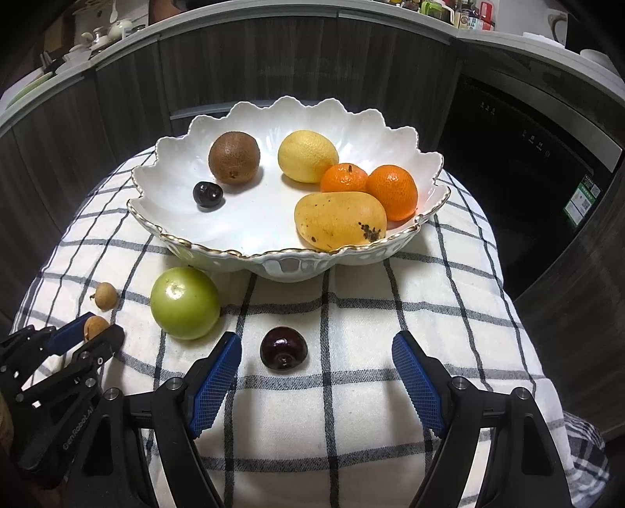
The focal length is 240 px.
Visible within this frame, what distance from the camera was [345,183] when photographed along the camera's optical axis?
0.631ft

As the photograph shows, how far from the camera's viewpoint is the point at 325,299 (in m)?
0.168

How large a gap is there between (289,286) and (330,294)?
0.031 meters

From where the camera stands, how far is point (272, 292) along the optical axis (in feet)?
0.574

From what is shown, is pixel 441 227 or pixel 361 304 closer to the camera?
pixel 361 304

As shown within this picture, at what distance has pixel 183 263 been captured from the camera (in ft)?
0.605

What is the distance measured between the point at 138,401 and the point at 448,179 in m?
0.395

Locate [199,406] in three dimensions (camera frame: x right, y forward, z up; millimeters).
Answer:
(-40, 65, -47)

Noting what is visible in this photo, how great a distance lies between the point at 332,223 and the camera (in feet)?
0.529

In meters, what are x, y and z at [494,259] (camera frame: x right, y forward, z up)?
(0.193, 0.210, 0.011)

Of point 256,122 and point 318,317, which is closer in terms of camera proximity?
point 318,317

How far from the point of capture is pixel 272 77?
572mm

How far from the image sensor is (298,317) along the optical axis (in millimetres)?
163

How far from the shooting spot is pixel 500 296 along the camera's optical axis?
0.181 metres

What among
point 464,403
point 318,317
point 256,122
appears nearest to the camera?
point 464,403

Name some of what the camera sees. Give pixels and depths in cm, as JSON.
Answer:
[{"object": "green apple", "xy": [184, 303], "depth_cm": 12.3}, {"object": "lemon", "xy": [308, 155], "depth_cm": 20.6}, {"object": "mango", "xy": [339, 221], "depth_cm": 15.9}, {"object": "checked cloth", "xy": [391, 313], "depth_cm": 16.9}, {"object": "kiwi", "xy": [233, 157], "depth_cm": 20.4}, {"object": "dark cherry", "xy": [208, 194], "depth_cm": 20.1}]

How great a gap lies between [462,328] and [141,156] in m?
0.510

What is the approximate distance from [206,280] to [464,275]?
0.700ft
